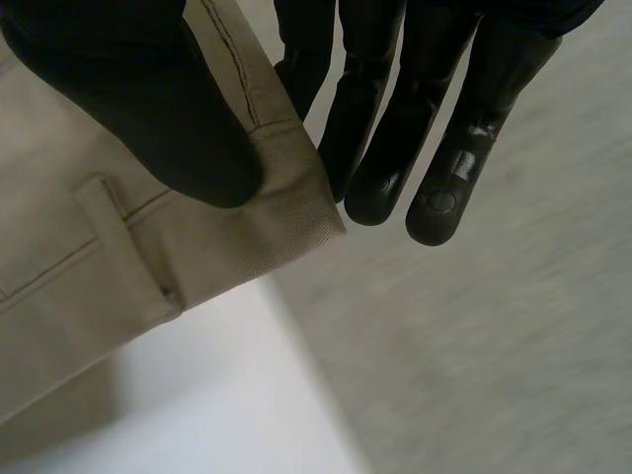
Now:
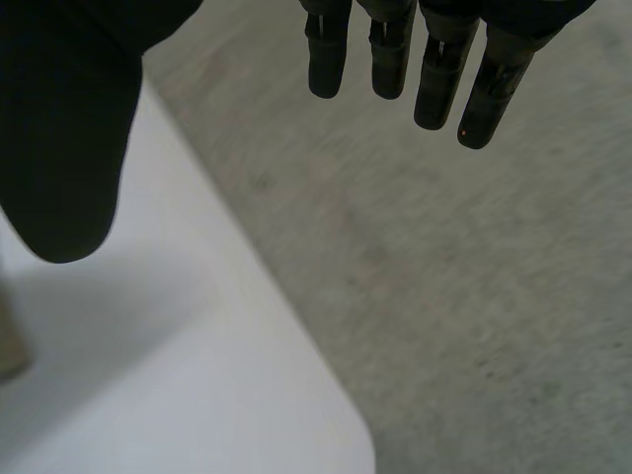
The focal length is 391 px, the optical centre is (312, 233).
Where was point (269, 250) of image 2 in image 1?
[321, 359]
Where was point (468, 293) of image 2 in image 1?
[537, 438]
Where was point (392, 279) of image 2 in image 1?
[448, 408]
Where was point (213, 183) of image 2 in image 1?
[273, 289]
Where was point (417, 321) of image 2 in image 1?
[475, 459]
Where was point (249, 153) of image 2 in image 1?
[307, 264]
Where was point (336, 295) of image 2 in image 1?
[386, 416]
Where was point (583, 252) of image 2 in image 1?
out of view
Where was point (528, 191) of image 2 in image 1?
[610, 329]
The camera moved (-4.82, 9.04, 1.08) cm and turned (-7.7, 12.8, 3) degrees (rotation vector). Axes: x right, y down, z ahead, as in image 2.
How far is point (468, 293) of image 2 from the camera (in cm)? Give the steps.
In image 1: (537, 438)
Lens distortion: small
With the camera's turn undone = (537, 438) rotated by (7.7, -12.8, -3) degrees = (431, 352)
Shift in y = 352 - 293 = 59 px
Pixels from centre = 352 - 233 = 119 px
Depth = (focal length * move down - pixels from centre * move ahead) / shift = (391 * 9.04 - 119 * 1.08) / 59 = (3534.64 - 128.52) / 59 = 3406.12 / 59 = 57.7 cm
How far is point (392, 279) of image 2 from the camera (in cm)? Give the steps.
In image 1: (448, 408)
Lens distortion: small
With the camera's turn undone = (448, 408) rotated by (7.7, -12.8, -3) degrees = (358, 337)
Shift in y = 337 - 279 = 58 px
Pixels from centre = 337 - 233 = 104 px
Depth = (focal length * move down - pixels from centre * move ahead) / shift = (391 * 9.04 - 104 * 1.08) / 58 = (3534.64 - 112.32) / 58 = 3422.32 / 58 = 59.0 cm
